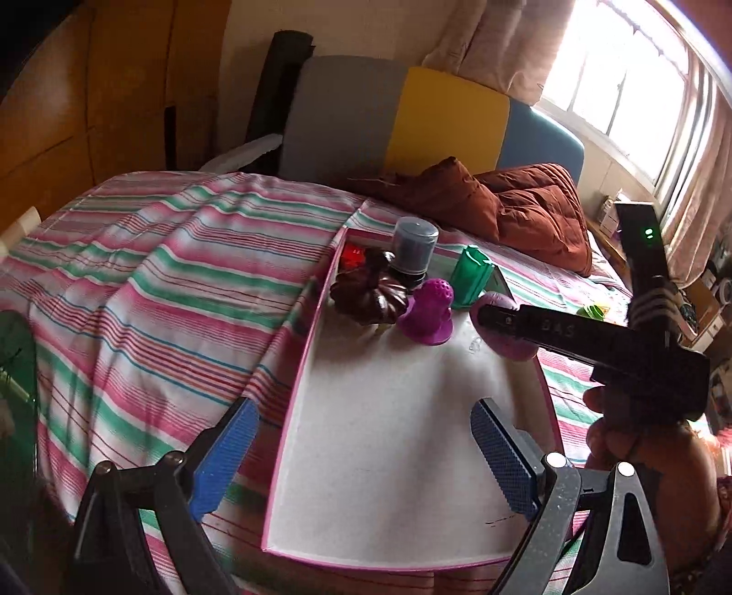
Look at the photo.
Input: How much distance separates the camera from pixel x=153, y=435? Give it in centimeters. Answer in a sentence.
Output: I'd say 13.7 cm.
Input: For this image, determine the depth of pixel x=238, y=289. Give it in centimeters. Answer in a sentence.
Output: I'd say 25.3 cm.
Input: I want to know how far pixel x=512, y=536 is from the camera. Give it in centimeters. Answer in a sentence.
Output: The camera is 12.9 cm from pixel x=512, y=536.
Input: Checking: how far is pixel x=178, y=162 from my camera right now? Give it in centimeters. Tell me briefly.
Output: Depth: 87.3 cm.
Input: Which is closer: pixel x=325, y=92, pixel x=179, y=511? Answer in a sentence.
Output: Pixel x=179, y=511 is in front.
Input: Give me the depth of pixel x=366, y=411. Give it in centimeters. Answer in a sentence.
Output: It's 18.7 cm away.
